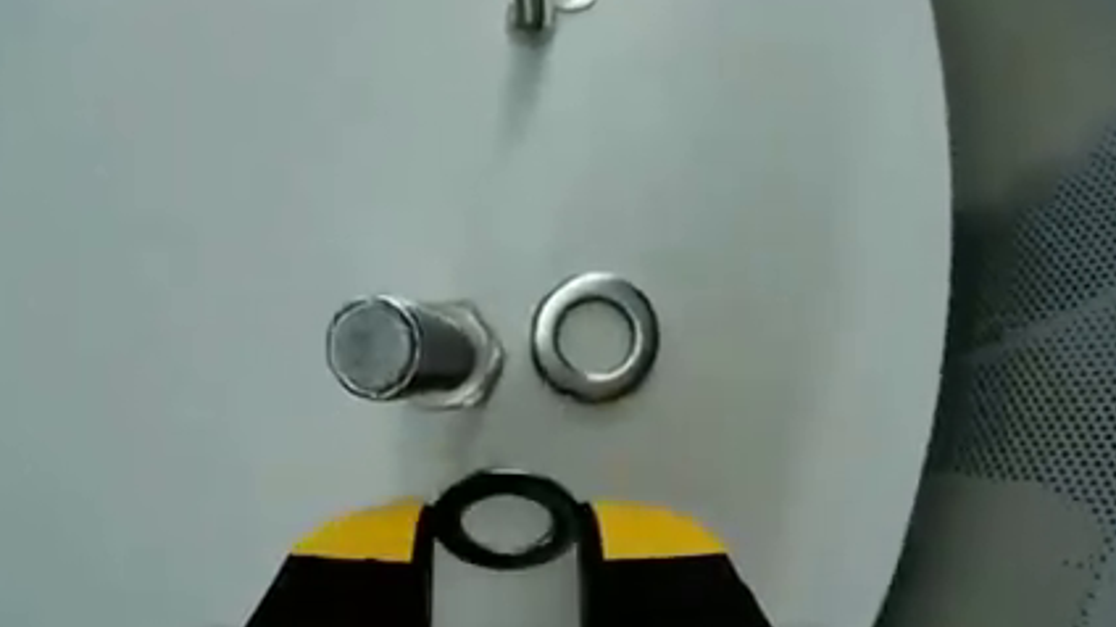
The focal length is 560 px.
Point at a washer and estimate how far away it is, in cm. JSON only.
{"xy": [593, 288], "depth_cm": 16.1}
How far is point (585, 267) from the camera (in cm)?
16.7
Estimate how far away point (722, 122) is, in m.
0.171
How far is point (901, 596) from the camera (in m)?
0.133
